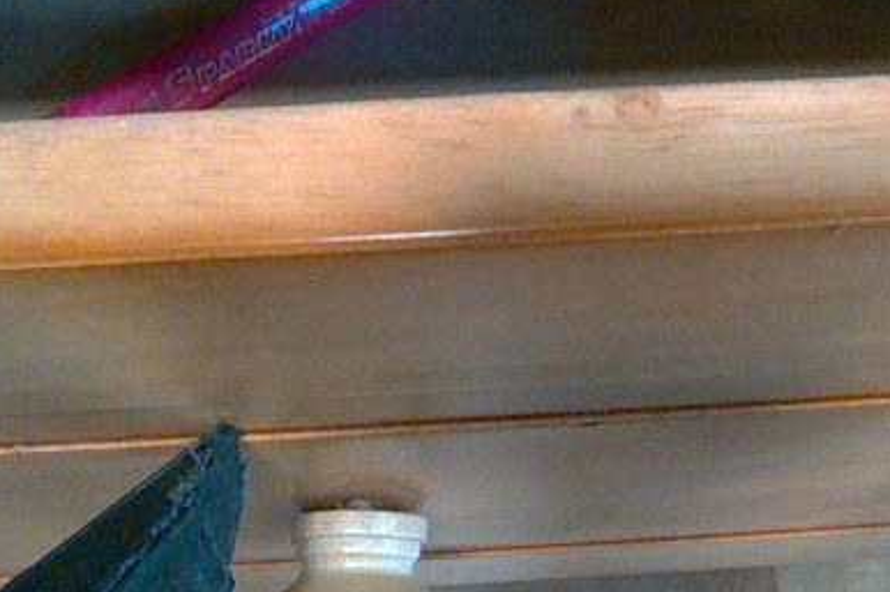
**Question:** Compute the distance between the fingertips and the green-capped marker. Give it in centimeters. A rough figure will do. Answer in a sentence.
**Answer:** I'd need a view that shows the green-capped marker, and this one doesn't.

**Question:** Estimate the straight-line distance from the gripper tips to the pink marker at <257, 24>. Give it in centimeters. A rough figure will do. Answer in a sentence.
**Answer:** The gap from the gripper tips to the pink marker at <257, 24> is around 14 cm.

